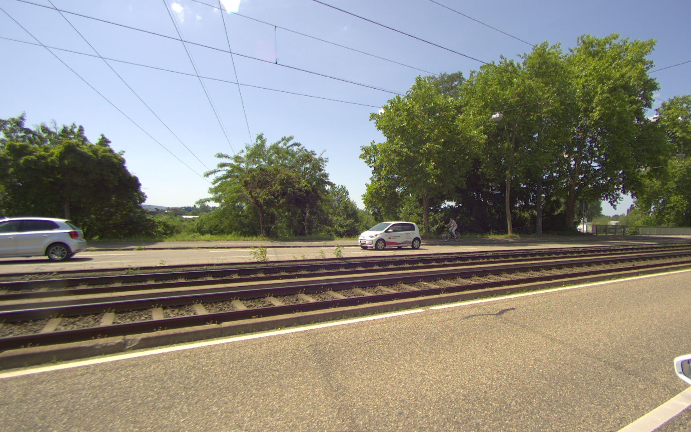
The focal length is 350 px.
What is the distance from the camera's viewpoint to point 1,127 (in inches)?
740

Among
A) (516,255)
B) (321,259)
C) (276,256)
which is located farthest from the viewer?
(516,255)

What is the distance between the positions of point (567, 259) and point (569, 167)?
120ft

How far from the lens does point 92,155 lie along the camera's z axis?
18.5 metres

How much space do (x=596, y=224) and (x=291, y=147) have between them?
122ft

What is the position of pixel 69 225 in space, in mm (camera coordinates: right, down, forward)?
(-9521, 224, 12103)

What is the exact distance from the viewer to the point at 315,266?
35.7 ft

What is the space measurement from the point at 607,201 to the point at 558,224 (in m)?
7.81

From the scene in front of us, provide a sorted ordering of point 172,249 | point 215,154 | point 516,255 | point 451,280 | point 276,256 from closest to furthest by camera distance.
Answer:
point 451,280 → point 276,256 → point 516,255 → point 172,249 → point 215,154

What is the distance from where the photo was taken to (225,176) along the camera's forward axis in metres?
38.6

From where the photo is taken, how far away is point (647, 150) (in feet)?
124

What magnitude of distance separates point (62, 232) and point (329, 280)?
33.2ft

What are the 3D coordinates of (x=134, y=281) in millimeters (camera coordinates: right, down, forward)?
(-4391, 1238, 7285)

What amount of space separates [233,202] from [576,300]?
1299 inches

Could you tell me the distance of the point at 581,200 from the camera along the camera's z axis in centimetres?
4139

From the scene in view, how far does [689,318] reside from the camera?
5424 mm

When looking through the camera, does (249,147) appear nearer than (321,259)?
No

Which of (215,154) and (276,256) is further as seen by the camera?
(215,154)

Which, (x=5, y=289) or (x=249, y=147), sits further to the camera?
(x=249, y=147)

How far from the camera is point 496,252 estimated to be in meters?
15.6

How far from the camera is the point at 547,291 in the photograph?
22.7 feet

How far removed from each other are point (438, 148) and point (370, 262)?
16.4 metres

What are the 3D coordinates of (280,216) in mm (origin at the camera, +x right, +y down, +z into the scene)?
(-7285, -265, 38087)
